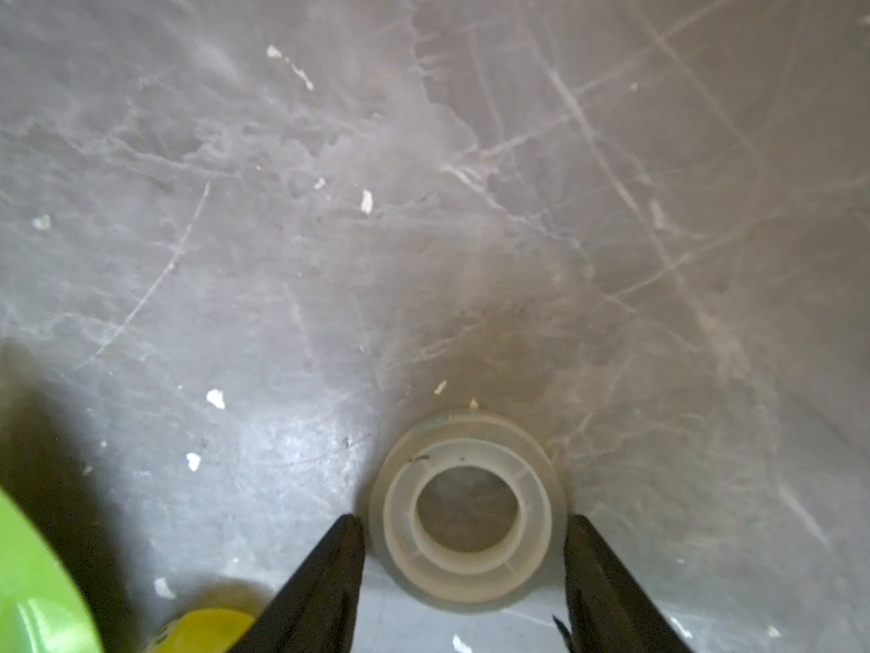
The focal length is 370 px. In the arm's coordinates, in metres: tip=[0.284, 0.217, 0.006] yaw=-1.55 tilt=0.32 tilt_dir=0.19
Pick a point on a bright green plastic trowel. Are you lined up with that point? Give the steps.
Bright green plastic trowel: at (13, 607)
Spot straight below the gripper: (456, 527)
Gap right in the image ≈ -0.122 m
Gap up in the image ≈ -0.024 m
Image right, in the arm's axes = (cos(yaw), sin(yaw)) = (cos(-1.55), sin(-1.55)) = (0.021, -1.000)
Image up, in the arm's axes = (-sin(yaw), cos(yaw)) = (1.000, 0.021)
Move = gap right * image right + gap up * image up = -0.122 * (0.021, -1.000) + (-0.024) * (1.000, 0.021) = (-0.027, 0.121) m
New position = tip + move = (0.284, 0.217) + (-0.027, 0.121) = (0.257, 0.338) m
Length of the move = sqrt((-0.027)^2 + 0.121^2) = 0.124 m
Lined up (within 0.02 m)? 0.124 >= 0.02, so no
